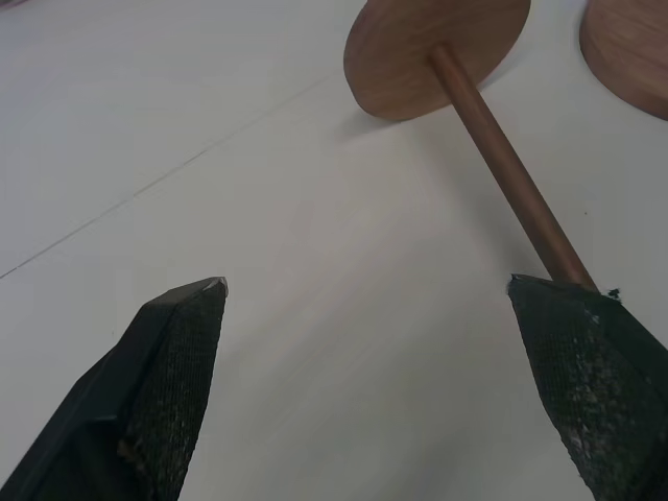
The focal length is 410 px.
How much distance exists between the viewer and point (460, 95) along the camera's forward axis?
17.4 cm

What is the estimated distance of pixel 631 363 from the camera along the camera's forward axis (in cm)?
6.2

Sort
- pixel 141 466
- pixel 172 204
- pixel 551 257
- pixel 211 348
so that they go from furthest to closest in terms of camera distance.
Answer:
pixel 172 204, pixel 551 257, pixel 211 348, pixel 141 466

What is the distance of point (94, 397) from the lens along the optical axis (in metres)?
0.059

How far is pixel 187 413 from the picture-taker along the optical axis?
75 millimetres

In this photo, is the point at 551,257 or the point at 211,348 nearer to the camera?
the point at 211,348

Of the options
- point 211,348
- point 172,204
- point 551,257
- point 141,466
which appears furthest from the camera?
point 172,204

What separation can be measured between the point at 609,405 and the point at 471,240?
111mm

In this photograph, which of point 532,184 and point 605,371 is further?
point 532,184

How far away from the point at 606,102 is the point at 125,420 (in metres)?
0.236

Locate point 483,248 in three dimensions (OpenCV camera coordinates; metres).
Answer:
(0.062, -0.002, 0.169)

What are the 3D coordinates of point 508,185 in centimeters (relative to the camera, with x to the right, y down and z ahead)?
(6.6, -2.6, 15.5)

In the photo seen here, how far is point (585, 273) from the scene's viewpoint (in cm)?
13.6

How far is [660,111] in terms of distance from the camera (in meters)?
0.188

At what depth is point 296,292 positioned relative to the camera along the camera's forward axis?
181 mm

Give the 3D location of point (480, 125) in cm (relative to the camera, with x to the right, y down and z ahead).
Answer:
(5.9, -5.2, 16.6)

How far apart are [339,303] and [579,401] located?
0.109 metres

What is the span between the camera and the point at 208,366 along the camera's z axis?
8.8 cm

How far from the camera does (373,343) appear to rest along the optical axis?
0.515 feet

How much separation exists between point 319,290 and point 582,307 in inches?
4.65

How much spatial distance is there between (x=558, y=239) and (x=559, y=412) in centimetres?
7.9

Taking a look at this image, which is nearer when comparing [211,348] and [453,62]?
[211,348]

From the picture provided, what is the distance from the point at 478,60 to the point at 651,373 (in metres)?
0.178
